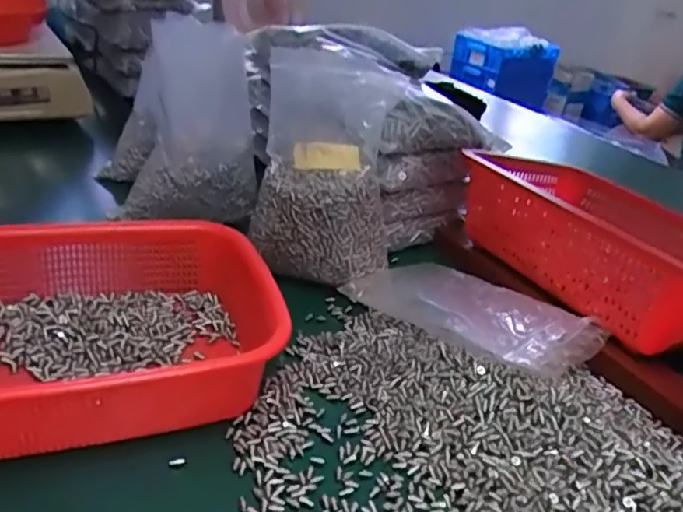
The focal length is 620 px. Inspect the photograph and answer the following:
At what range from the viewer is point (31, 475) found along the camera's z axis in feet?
1.288

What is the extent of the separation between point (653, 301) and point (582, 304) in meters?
0.066

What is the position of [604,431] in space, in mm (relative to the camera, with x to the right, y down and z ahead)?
(182, 121, 426)

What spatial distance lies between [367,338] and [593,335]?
197mm

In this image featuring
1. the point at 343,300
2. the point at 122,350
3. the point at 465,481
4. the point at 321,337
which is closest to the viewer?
the point at 465,481

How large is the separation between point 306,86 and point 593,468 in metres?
0.446

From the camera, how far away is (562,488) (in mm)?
402

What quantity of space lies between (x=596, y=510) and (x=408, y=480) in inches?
4.69

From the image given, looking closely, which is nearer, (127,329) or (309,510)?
(309,510)

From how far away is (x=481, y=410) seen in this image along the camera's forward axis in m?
0.456

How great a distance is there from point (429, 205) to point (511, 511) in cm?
39.0

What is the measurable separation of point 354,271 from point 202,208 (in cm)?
18.3

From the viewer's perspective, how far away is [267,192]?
0.594 m

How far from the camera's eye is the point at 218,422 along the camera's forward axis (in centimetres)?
43.2

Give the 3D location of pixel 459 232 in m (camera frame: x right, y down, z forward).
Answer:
(0.140, -0.028, 0.733)

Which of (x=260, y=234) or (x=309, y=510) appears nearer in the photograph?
(x=309, y=510)

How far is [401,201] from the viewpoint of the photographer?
68.5 cm

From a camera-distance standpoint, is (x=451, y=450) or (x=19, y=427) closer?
(x=19, y=427)

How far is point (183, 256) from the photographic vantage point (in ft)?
1.805

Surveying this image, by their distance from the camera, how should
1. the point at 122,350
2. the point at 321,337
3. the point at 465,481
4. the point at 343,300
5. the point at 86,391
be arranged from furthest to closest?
the point at 343,300 > the point at 321,337 > the point at 122,350 > the point at 465,481 > the point at 86,391

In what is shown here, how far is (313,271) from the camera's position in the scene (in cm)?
59.2

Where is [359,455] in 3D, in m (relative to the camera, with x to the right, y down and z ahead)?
(0.013, 0.140, 0.432)

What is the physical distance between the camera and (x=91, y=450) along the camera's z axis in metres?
0.402
